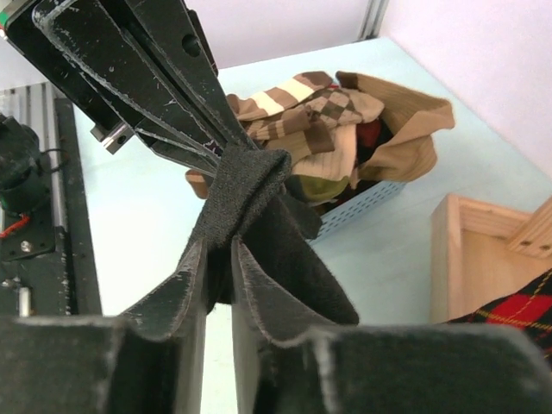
If this photo were printed on thin paper and viewed from the back against a light, which side would the blue basket at pixel column 385, row 189 be on, right or left?
left
To spot the blue basket at pixel column 385, row 189 near the end of an edge-to-edge sweep of the photo, should the sweep begin at the right or left edge?
left
To approach the argyle sock at pixel column 543, row 310 from its side facing away from the gripper, should you come in from the right or left, in the camera's view?
right
